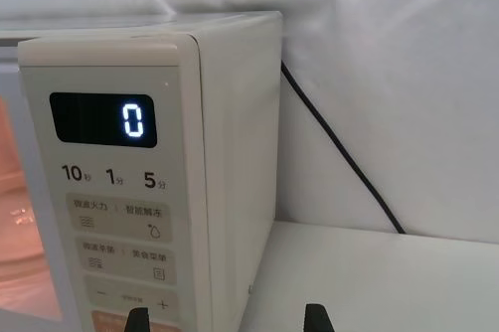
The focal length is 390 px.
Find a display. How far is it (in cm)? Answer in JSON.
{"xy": [103, 120], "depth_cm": 17.3}
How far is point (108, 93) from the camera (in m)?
0.167
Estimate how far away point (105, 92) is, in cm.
16.7
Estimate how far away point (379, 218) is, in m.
0.469
